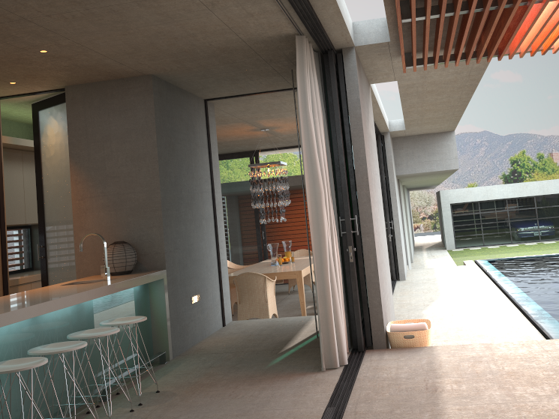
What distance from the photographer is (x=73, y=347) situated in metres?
4.48

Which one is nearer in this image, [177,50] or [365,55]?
[177,50]

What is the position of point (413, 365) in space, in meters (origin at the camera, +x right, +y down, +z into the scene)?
(1.14, 1.31, 5.73)

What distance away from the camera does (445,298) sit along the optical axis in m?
11.3

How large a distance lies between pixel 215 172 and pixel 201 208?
0.86 meters

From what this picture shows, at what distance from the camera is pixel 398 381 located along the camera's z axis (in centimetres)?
526

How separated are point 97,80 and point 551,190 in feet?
89.1

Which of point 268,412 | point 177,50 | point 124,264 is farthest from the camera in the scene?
point 124,264

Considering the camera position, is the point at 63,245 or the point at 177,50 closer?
the point at 177,50

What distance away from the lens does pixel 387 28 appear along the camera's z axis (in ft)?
21.1

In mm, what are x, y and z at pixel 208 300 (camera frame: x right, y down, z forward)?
(-851, 1097, 8188)

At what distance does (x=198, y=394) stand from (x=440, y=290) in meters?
7.88

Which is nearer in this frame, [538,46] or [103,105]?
[538,46]

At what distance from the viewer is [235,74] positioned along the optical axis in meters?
7.32

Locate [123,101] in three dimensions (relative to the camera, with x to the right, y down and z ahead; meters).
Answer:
(-1.66, -1.15, 7.01)

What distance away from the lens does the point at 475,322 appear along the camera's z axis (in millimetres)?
8953

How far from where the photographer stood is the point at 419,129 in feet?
48.1

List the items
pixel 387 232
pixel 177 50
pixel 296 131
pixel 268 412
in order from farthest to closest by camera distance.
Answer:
1. pixel 387 232
2. pixel 296 131
3. pixel 177 50
4. pixel 268 412

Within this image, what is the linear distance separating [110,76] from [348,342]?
143 inches

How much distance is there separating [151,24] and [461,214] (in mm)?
27574

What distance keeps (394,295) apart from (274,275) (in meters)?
2.94

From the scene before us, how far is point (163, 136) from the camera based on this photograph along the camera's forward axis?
713cm

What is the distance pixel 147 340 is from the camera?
6.76 m
